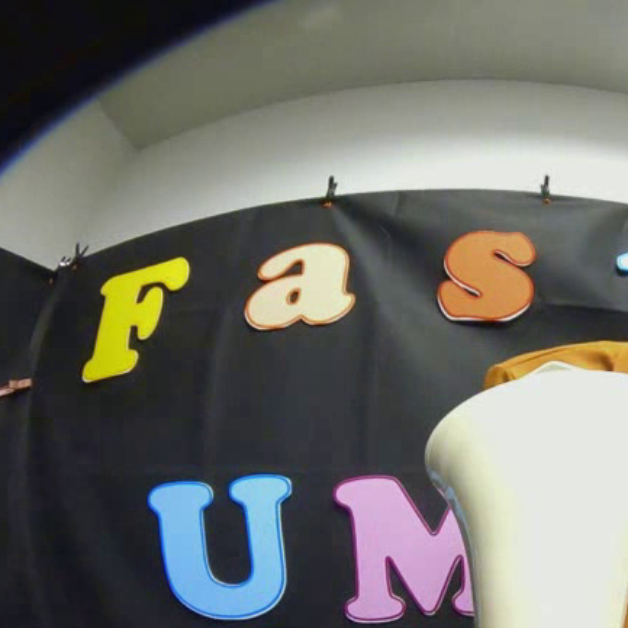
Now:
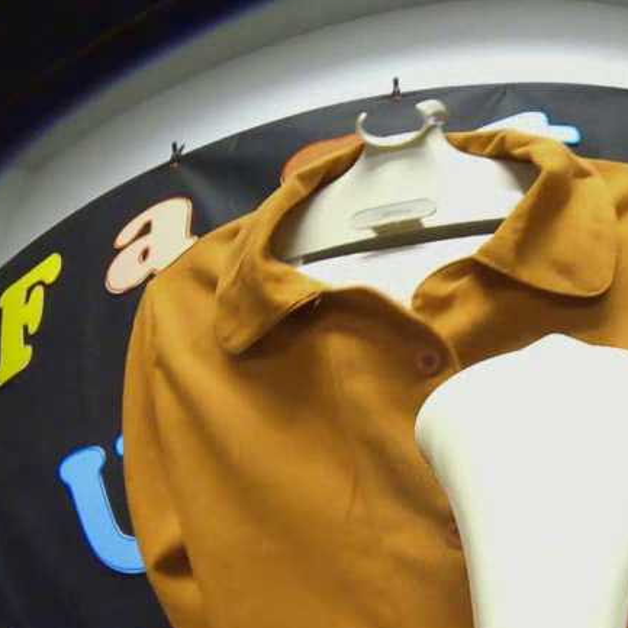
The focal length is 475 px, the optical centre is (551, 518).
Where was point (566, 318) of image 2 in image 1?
out of view
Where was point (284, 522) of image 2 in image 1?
out of view
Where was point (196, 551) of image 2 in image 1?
hidden
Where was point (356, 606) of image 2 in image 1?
out of view
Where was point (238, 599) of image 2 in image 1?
out of view
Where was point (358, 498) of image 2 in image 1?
out of view
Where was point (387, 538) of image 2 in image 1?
out of view
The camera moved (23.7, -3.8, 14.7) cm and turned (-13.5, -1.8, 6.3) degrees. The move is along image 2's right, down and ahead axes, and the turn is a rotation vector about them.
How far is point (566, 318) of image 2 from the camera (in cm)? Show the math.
Match in image 1: out of view, so can't triangulate
Depth ~ 21.5 cm
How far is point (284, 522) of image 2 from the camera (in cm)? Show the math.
Match in image 1: out of view, so can't triangulate
Depth ~ 23.1 cm
